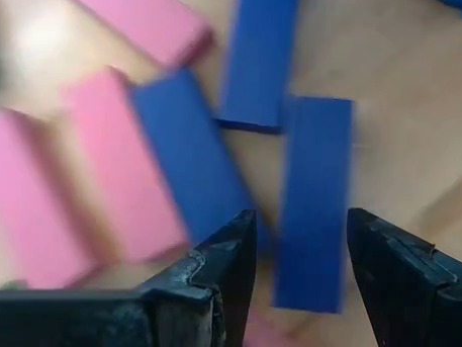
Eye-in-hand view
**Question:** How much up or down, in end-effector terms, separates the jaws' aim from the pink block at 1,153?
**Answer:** 0.021 metres up.

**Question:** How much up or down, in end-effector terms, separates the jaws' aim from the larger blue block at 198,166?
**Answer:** 0.017 metres up.

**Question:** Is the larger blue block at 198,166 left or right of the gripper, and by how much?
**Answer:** 0.037 metres to the left.

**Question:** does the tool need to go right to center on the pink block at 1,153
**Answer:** No.

